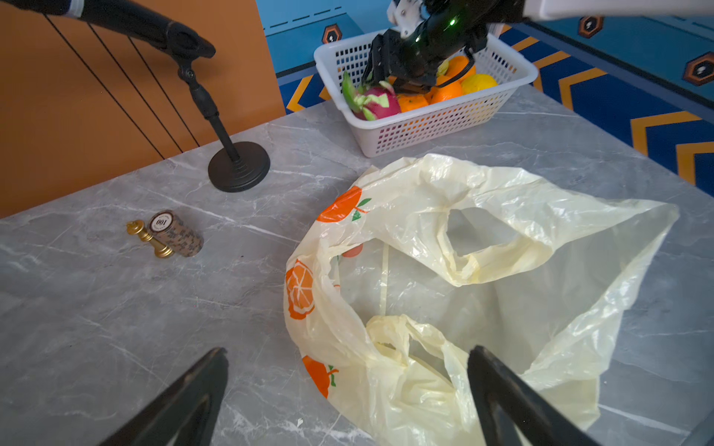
[INFO] closer: the spot at pixel (219, 371) or the spot at pixel (295, 20): spot at pixel (219, 371)
[INFO] range to the spot at pixel (517, 248) (centimetres): 24.7
[INFO] nearest pick (the spot at pixel (613, 65), the spot at pixel (102, 257)): spot at pixel (102, 257)
